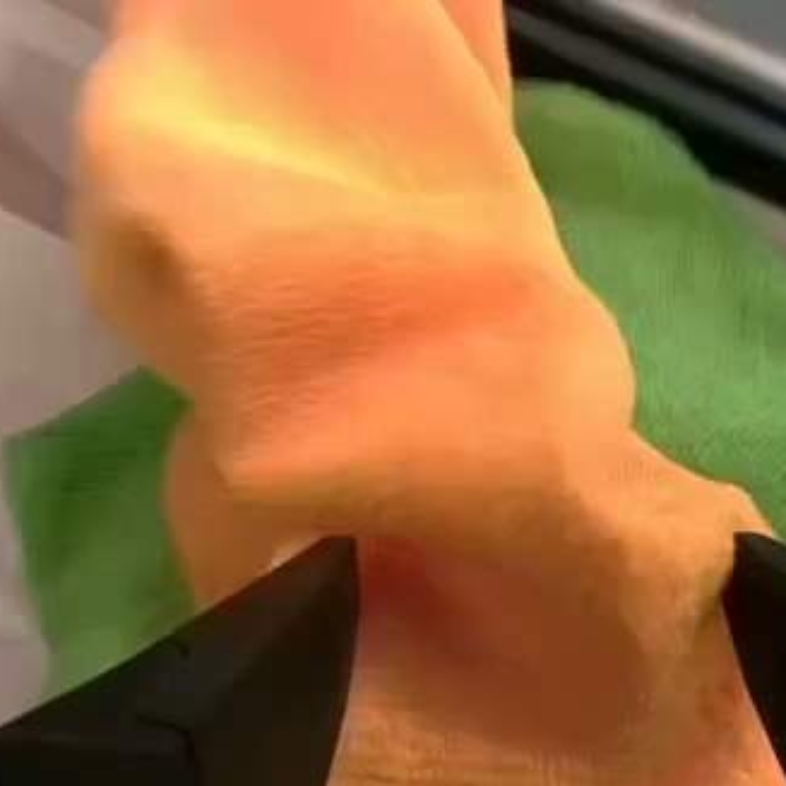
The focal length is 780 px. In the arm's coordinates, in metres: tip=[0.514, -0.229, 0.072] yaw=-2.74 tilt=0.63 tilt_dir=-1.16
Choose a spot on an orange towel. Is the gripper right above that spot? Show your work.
Orange towel: pixel (417, 409)
Going straight down, the gripper lands at: (552, 569)
Gap right in the picture ≈ -0.019 m
Gap up in the picture ≈ 0.022 m
Picture right, in the arm's axes = (cos(yaw), sin(yaw)) = (cos(-2.74), sin(-2.74)) = (-0.920, -0.391)
Picture up, in the arm's axes = (-sin(yaw), cos(yaw)) = (0.391, -0.920)
Move = gap right * picture right + gap up * picture up = -0.019 * (-0.920, -0.391) + 0.022 * (0.391, -0.920) = (0.026, -0.013) m
Target = tip + move = (0.514, -0.229) + (0.026, -0.013) = (0.540, -0.242) m
Length of the move = sqrt(0.026^2 + (-0.013)^2) = 0.029 m
Lined up (within 0.02 m)? 0.029 >= 0.02, so no
